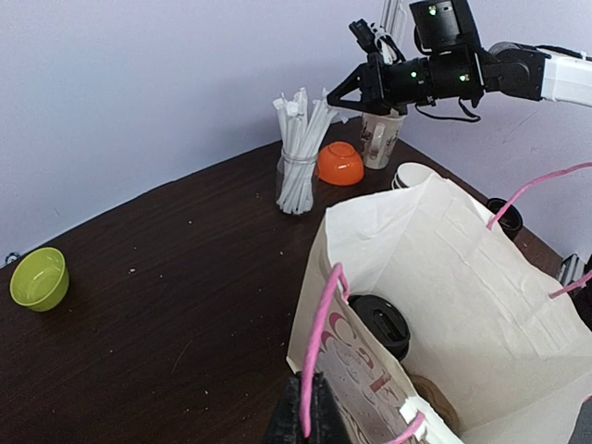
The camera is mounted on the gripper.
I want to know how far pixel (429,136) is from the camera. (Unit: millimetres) Close to 806 mm.
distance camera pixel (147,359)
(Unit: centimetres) Looks like 36.2 cm.
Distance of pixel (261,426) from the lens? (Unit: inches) Roughly 12.7 in from the viewpoint.
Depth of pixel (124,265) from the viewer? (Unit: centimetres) 45.9 cm, roughly.
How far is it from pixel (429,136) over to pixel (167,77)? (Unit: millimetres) 686 mm or so.
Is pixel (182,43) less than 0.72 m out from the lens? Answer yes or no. yes
